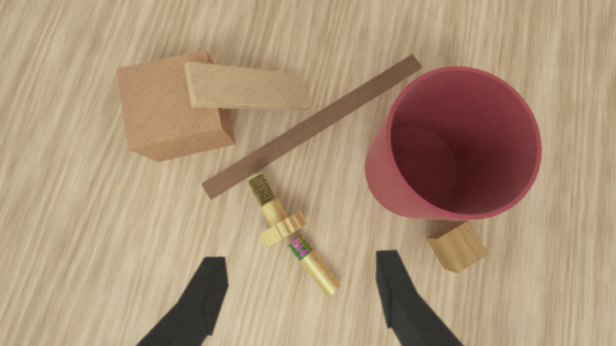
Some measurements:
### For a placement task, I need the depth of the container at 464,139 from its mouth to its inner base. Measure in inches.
5.5

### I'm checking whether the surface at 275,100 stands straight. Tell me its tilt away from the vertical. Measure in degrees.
52

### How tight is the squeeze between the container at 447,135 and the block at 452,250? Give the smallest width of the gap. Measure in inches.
0.6

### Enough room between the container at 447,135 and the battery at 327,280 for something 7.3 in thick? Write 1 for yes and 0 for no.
0

